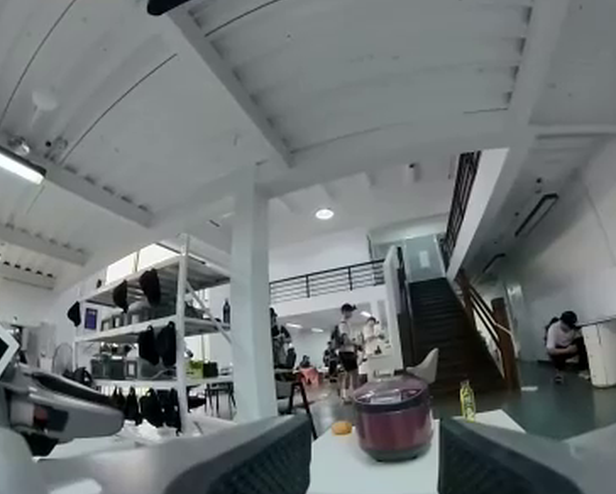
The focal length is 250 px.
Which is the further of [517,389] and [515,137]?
[517,389]

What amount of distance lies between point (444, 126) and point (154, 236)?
10.625ft

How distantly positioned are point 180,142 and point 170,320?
4.818ft

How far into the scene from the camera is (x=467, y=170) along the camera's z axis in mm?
3387

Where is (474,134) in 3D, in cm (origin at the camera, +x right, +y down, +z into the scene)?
(124.5, -95.1, 169.1)

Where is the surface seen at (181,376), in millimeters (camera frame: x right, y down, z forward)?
(-818, 757, 1435)

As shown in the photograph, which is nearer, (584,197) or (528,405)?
(528,405)

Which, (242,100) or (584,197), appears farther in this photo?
(584,197)

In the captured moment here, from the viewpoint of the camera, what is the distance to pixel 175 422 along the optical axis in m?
1.30

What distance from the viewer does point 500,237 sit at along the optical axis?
150.70 inches

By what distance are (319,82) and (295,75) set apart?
167 mm

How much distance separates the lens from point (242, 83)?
5.606 ft

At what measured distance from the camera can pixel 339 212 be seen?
793.3 centimetres

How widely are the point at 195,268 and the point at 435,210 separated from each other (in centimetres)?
670.4

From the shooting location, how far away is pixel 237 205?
235.3 centimetres

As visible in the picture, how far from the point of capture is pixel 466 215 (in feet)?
11.71

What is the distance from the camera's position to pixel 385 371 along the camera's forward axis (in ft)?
10.95
